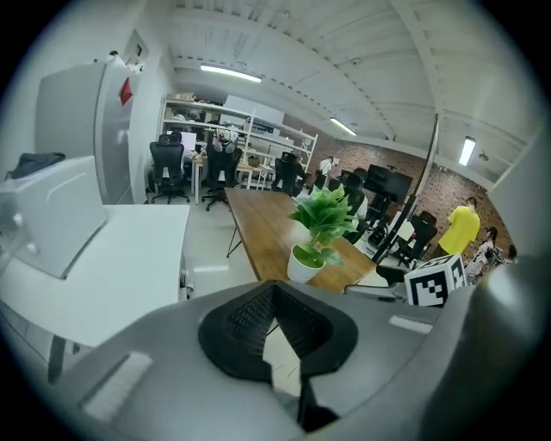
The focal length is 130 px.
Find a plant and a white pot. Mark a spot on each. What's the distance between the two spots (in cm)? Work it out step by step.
Plant: pixel (324, 214), depth ≈ 28.6 cm
White pot: pixel (301, 273), depth ≈ 31.8 cm
Offset across the image ≈ 15.9 cm
Depth offset = 31.8 - 28.6 = 3.2 cm
Straight-line distance = √(offset across the image² + depth offset²) = √(15.9² + 3.2²) = 16.2 cm
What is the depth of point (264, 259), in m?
0.422
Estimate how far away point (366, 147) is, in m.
4.176
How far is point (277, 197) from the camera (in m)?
1.079
